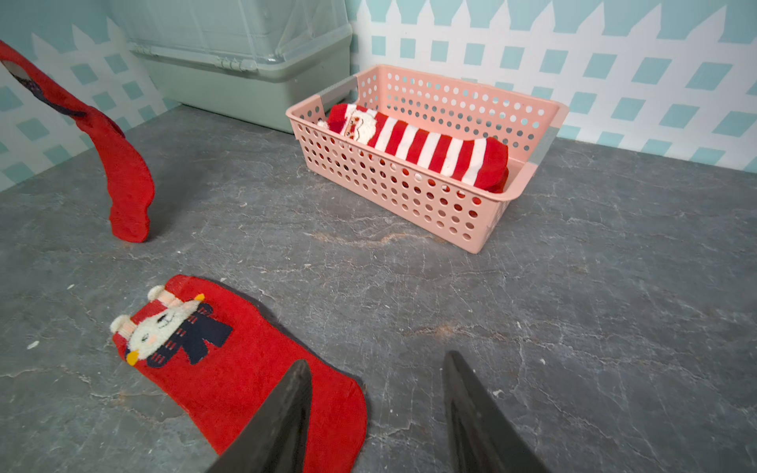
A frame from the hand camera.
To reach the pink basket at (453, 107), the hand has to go right.
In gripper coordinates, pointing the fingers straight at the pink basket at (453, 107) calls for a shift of 12 centimetres right and 6 centimetres up.
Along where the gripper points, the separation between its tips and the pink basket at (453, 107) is 39 centimetres.
